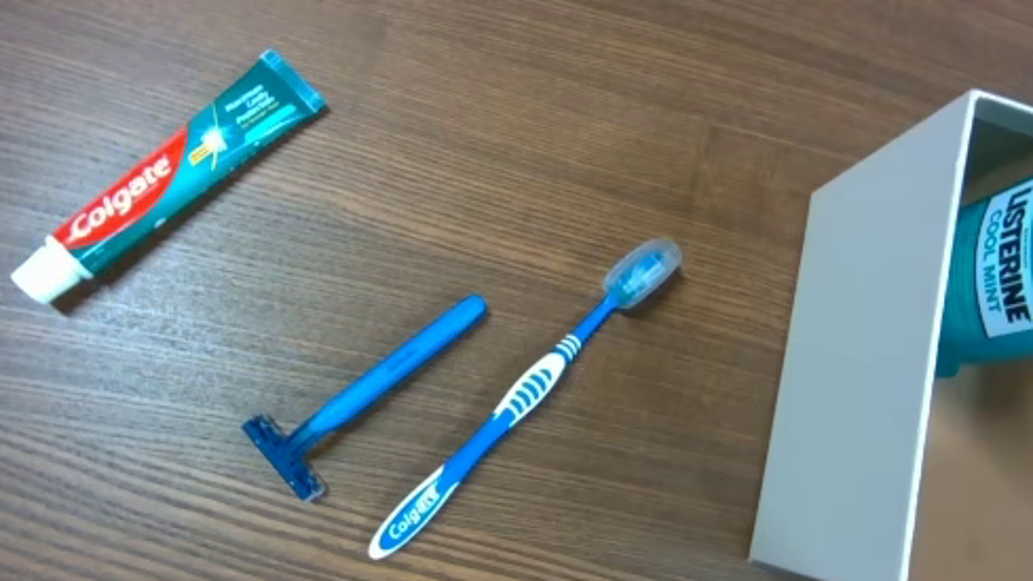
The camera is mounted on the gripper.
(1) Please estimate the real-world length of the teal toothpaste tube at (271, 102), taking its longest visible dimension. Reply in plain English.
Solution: It's 5.6 inches long.
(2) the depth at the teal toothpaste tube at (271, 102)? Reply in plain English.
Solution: 11.6 inches, roughly.
